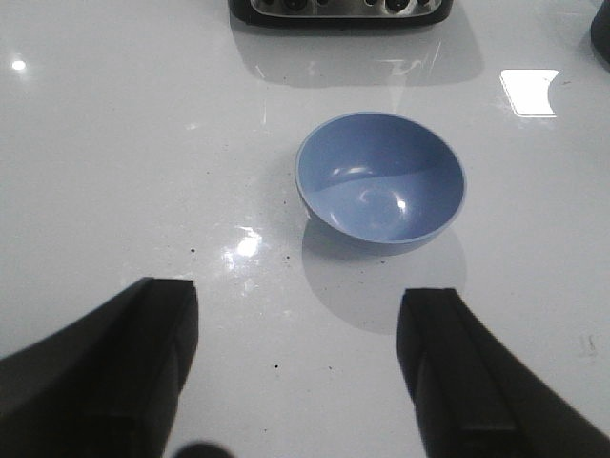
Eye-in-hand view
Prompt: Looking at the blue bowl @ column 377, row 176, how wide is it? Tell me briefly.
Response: Edge to edge, the blue bowl @ column 377, row 176 spans 13.2 centimeters.

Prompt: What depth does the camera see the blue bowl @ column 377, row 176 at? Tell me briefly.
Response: The blue bowl @ column 377, row 176 has a depth from the camera of 43.2 centimeters.

